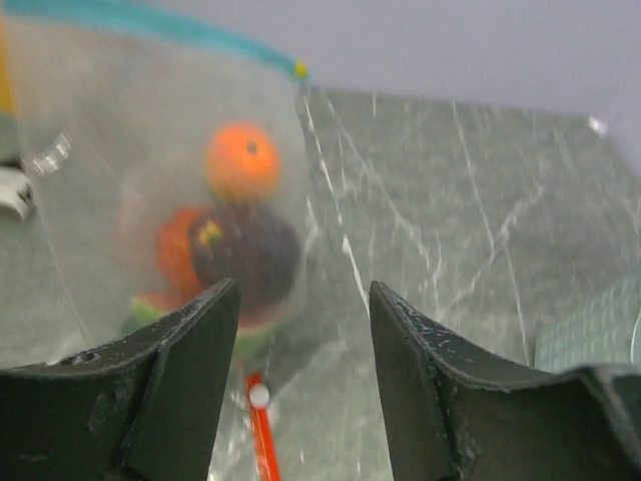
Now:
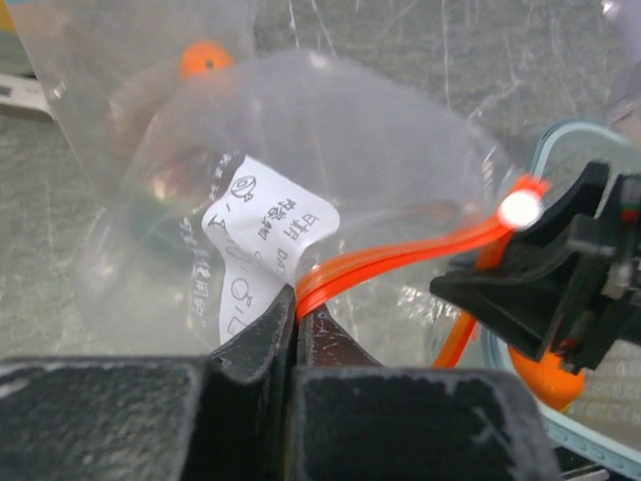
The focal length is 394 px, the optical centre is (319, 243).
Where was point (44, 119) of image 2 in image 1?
[10, 217]
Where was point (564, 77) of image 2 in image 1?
[582, 186]
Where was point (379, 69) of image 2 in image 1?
[405, 172]
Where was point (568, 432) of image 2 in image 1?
out of view
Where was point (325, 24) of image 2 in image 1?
[344, 127]
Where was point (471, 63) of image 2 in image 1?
[494, 170]
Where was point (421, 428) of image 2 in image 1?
on the gripper
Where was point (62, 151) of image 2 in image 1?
[25, 256]
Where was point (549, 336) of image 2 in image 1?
out of view
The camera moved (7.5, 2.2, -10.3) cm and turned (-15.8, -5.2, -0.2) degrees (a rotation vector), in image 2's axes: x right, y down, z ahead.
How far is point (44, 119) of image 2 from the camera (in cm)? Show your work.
Same point in image 1: (10, 217)
Lens distortion: small
Without the rotation = (10, 217) rotated by (15.8, 5.2, 0.2) degrees = (49, 107)
Parallax in y = 107 - 119 = -12 px
Pixels from centre = 107 - 243 = -136 px
Depth = (focal length * move down - pixels from centre * move ahead) / parallax = (394 * 2.2 - (-136) * (-10.3)) / (-12) = (866.8 - 1400.8) / (-12) = -534 / (-12) = 44.5 cm
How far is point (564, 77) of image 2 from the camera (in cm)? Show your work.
Same point in image 1: (582, 186)
Lens distortion: small
Without the rotation = (582, 186) rotated by (15.8, 5.2, 0.2) degrees = (664, 59)
Parallax in x = 664 - 564 = 100 px
Pixels from centre = 664 - 319 = 345 px
Depth = (focal length * move right - pixels from centre * move ahead) / parallax = (394 * 7.5 - 345 * (-10.3)) / 100 = (2955 - (-3553.5)) / 100 = 6508.5 / 100 = 65.1 cm
